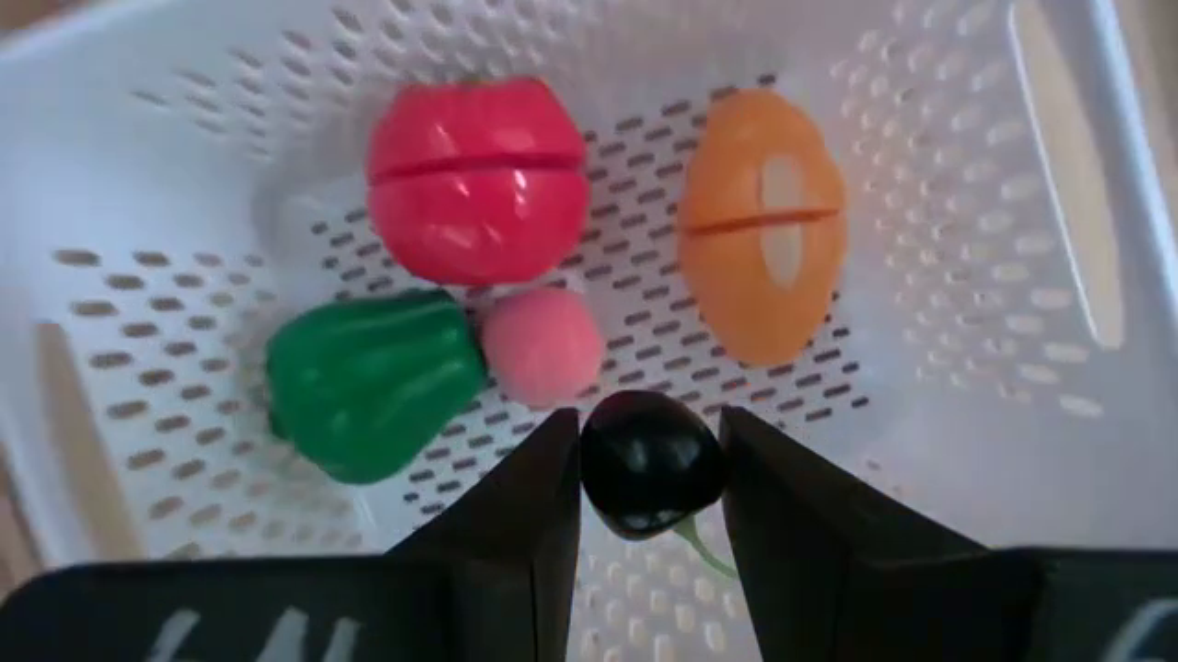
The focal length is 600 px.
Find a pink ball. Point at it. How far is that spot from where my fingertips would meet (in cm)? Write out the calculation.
Where the fingertips would meet: at (658, 435), depth ~ 10.9 cm
Pink ball: at (543, 344), depth ~ 15.7 cm
Ahead = object depth - fingertip depth = 15.7 - 10.9 = 4.8 cm
Right of the fingertips ~ -2.5 cm
Down from the fingertips ~ -1.5 cm
Total distance = sqrt(ahead**2 + right**2 + down**2) = sqrt(4.8**2 + (-2.5)**2 + (-1.5)**2) = 5.6 cm
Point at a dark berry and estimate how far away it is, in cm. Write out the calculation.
Pixel: (648, 462)
Edges: (610, 395), (682, 520)
Span in the image = sqrt((682 - 610)**2 + (520 - 395)**2) = 144 px
Physical span ~ 2.4 cm
Depth = focal length * physical span / span in the image = 600 * 2.4 / 144 = 10.0 cm
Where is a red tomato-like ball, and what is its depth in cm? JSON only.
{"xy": [481, 175], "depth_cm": 12.8}
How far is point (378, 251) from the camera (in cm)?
18.5
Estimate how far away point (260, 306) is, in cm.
17.1
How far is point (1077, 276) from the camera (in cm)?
10.7
